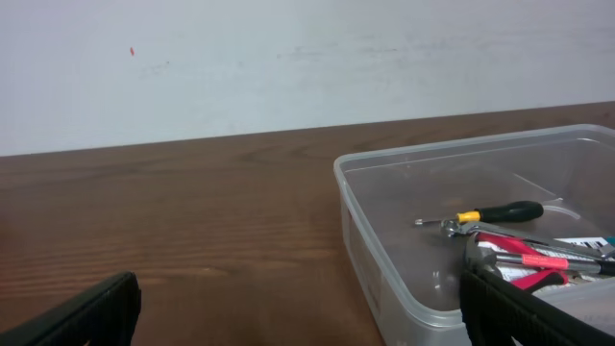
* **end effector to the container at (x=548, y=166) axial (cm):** 26.6
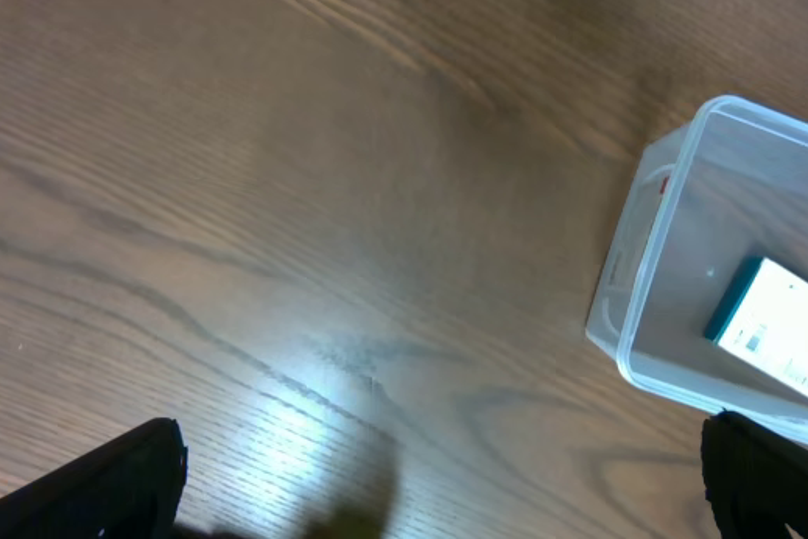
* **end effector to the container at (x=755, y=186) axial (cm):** 32.2
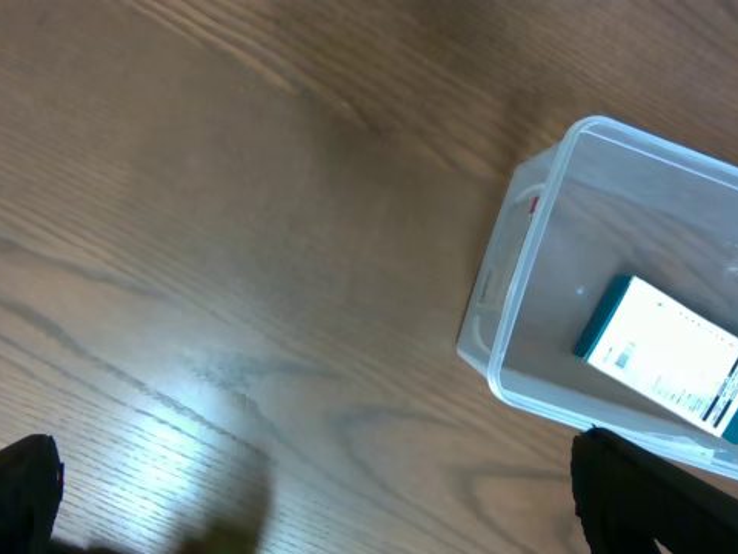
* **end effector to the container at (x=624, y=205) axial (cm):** 32.2
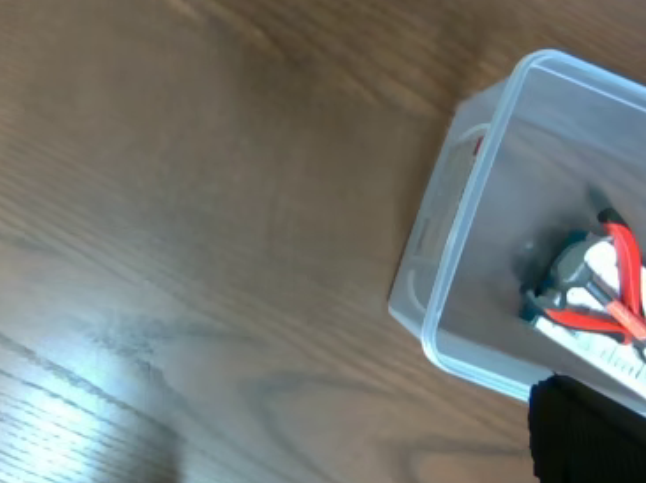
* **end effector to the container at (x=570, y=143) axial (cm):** 32.1
